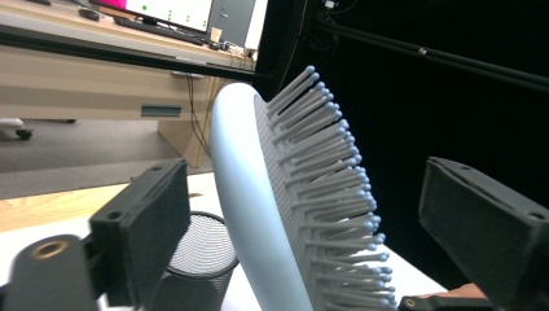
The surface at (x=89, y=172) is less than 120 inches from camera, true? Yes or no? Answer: yes
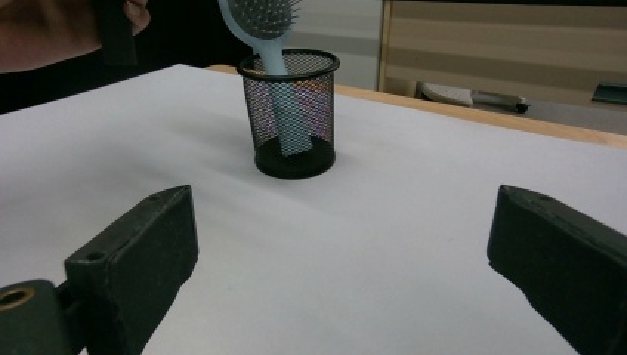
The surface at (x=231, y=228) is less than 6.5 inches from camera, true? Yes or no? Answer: no
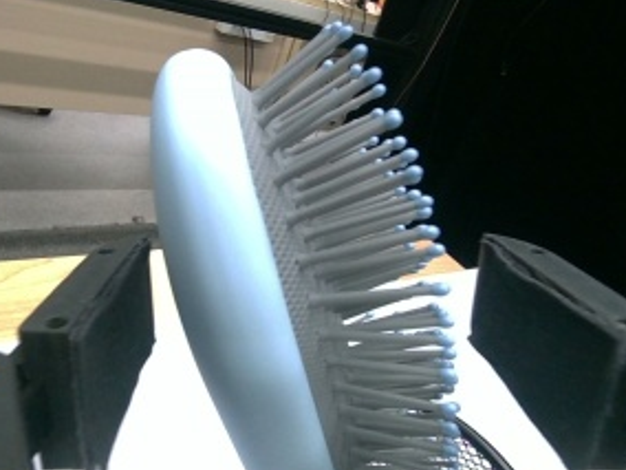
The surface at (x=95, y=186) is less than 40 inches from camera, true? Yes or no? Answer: no
